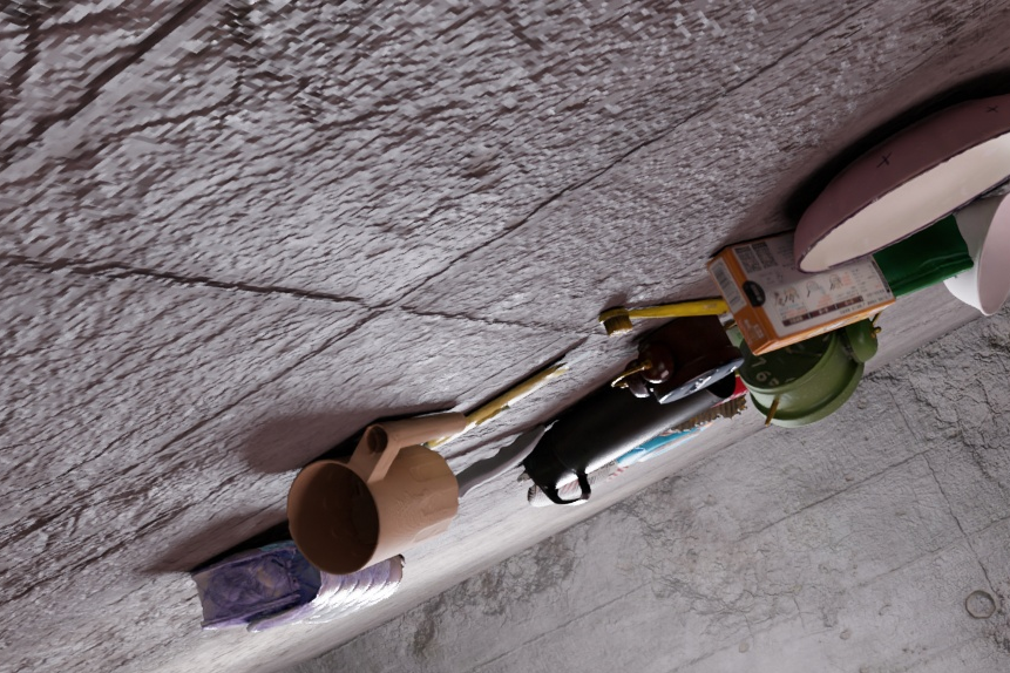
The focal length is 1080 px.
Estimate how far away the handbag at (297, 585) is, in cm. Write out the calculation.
Edge pixels: (199, 596), (402, 566)
Real size parallel to the image plane: about 19.5 cm
Size in pixels = sqrt((402 - 199)^2 + (596 - 566)^2) = 205 px
Distance = focal length * real size / size in pixels = 1080 * 19.5 / 205 = 102.7 cm
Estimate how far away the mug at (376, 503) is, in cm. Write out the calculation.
Edge pixels: (286, 512), (467, 421)
Real size parallel to the image plane: about 15.0 cm
Size in pixels = sqrt((467 - 286)^2 + (512 - 421)^2) = 203 px
Distance = focal length * real size / size in pixels = 1080 * 15.0 / 203 = 79.8 cm
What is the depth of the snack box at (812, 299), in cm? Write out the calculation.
Edge pixels: (727, 307), (872, 257)
Real size parallel to the image plane: about 11.1 cm
Size in pixels = sqrt((872 - 727)^2 + (307 - 257)^2) = 153 px
Distance = focal length * real size / size in pixels = 1080 * 11.1 / 153 = 78.4 cm
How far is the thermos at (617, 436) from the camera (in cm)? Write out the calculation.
Edge pixels: (544, 503), (732, 374)
Real size parallel to the image plane: about 22.5 cm
Size in pixels = sqrt((732 - 544)^2 + (503 - 374)^2) = 228 px
Distance = focal length * real size / size in pixels = 1080 * 22.5 / 228 = 106.6 cm
